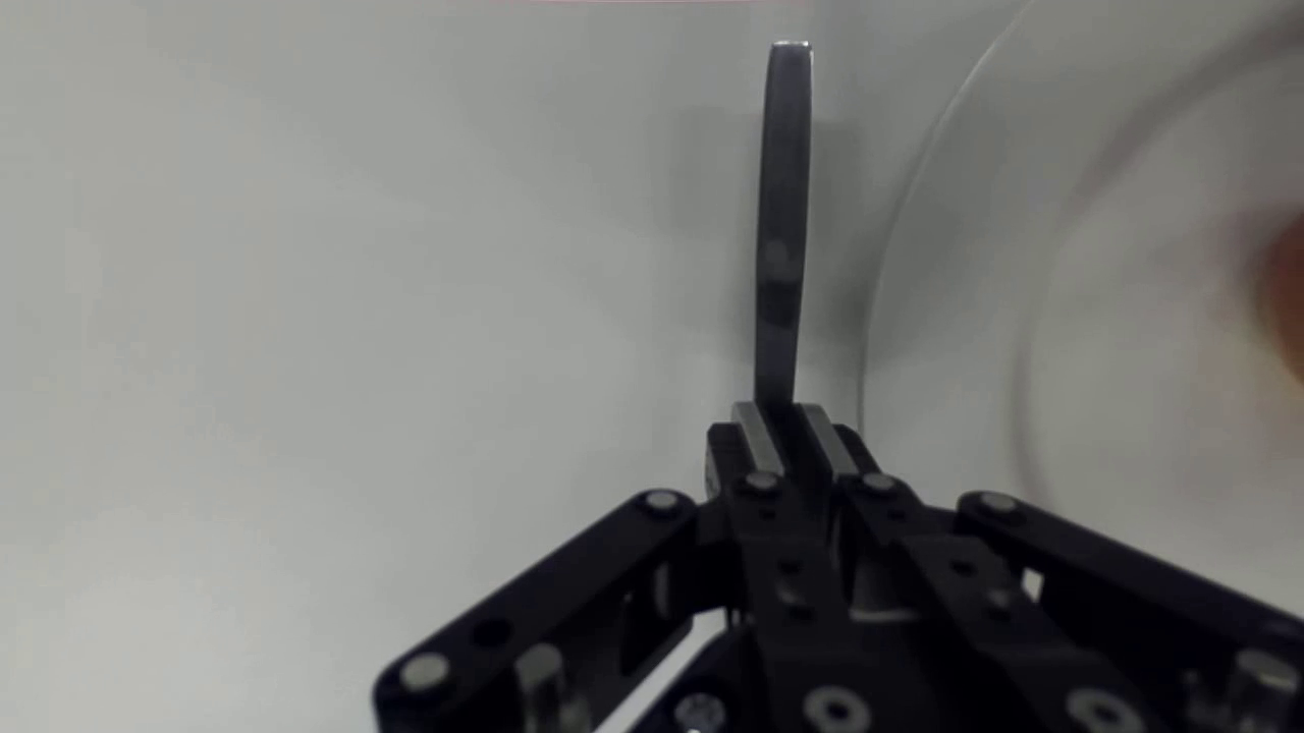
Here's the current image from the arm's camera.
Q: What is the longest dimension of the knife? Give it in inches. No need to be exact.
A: 3 inches
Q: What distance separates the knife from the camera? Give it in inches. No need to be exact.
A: 6 inches
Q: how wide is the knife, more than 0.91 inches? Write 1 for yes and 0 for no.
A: 0
